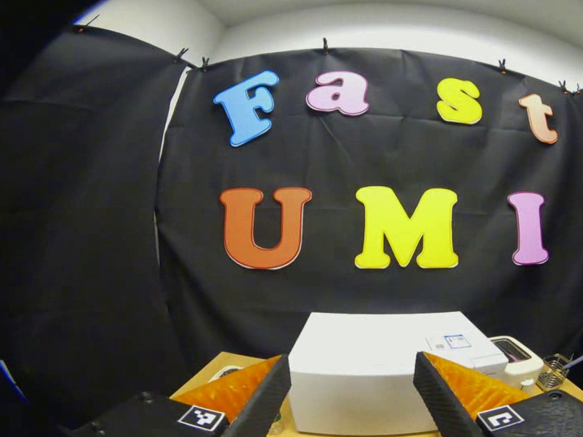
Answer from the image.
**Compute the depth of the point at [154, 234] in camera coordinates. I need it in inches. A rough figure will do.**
approximately 32 in

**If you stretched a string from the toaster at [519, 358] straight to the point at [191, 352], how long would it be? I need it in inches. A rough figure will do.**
approximately 40 in

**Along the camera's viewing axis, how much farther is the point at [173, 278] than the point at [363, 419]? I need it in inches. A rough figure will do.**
approximately 21 in

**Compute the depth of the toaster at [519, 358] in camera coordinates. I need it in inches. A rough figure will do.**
approximately 12 in

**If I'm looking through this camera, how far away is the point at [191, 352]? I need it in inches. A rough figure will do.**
approximately 32 in

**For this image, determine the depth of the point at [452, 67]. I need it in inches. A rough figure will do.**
approximately 28 in

